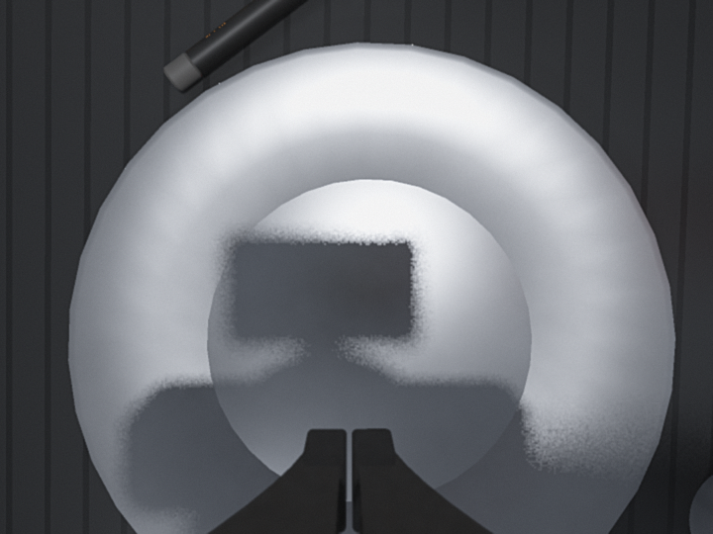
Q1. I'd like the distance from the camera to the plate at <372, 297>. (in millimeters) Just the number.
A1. 208

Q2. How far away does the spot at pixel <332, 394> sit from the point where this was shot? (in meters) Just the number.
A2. 0.209

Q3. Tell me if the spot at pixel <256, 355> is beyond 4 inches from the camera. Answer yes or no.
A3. yes

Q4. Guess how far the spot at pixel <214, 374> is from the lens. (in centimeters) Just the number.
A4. 21.0

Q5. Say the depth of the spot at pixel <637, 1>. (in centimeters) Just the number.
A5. 20.6

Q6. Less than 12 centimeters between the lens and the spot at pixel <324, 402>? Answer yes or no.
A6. no

